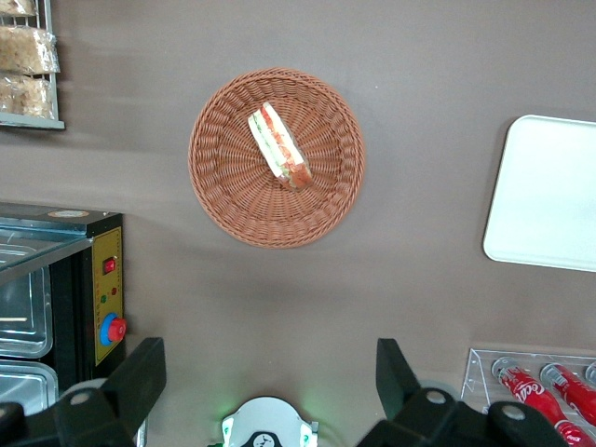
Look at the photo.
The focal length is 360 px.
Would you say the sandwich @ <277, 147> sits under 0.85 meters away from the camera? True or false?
true
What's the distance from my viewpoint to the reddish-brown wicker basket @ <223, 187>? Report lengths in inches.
Approximately 25.5 inches.
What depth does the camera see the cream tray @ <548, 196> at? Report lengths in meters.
Approximately 0.650 meters.
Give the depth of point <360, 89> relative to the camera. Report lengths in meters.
Depth: 0.624 meters.
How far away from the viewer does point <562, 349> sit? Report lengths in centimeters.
I'd say 71.6 centimeters.
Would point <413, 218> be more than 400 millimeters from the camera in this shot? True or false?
true
